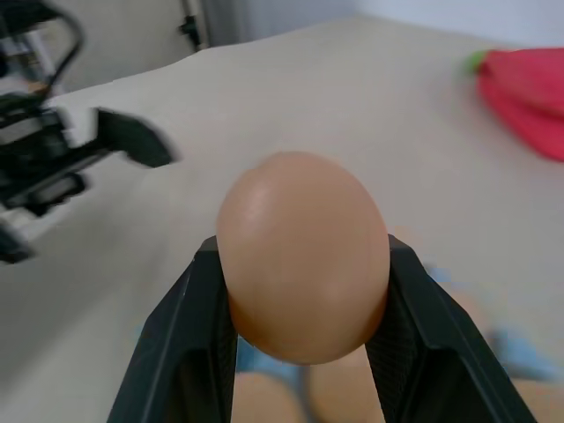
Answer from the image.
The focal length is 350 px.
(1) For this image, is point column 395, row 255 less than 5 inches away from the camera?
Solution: Yes
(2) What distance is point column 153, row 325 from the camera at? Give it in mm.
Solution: 60 millimeters
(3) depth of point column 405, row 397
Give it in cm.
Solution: 6.3 centimeters
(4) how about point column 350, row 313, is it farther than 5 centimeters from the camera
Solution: Yes
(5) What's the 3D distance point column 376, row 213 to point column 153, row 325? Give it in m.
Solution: 0.049 meters
